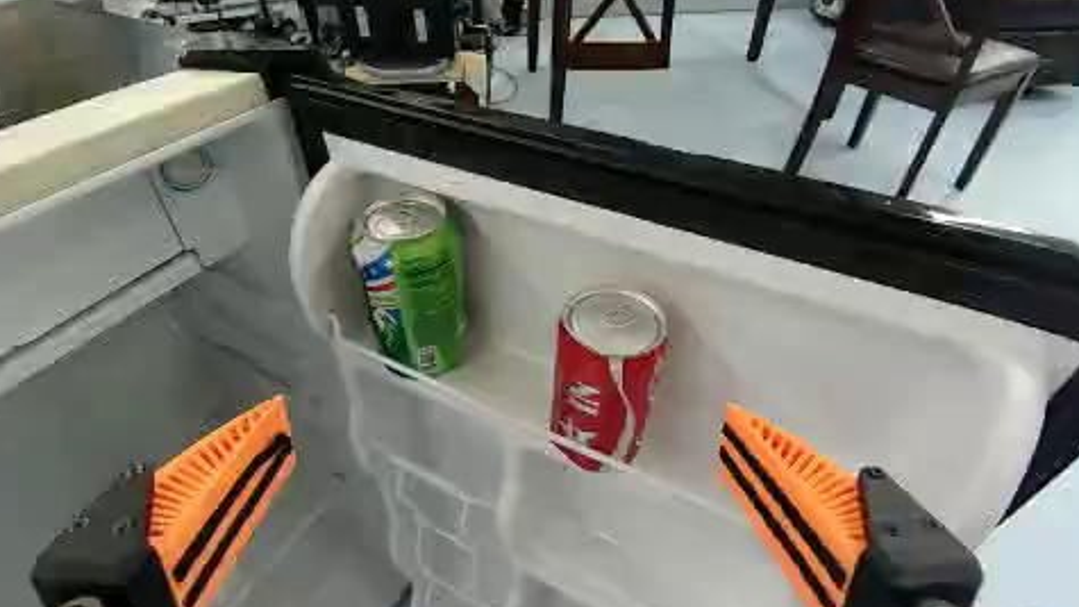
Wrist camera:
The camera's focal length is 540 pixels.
> In the real world, how wide is the green can at (416,294)?
Options: 0.060 meters | 0.118 meters
0.060 meters
> Work out how far the red can at (605,383) is from the camera's viewpoint.
Options: 0.271 meters | 0.535 meters
0.271 meters
> Not the length, the width: how wide is the red can at (605,383)?
Options: 0.051 meters | 0.072 meters
0.051 meters
> Measure longest side of the red can at (605,383).
Options: 0.094 meters | 0.048 meters
0.094 meters
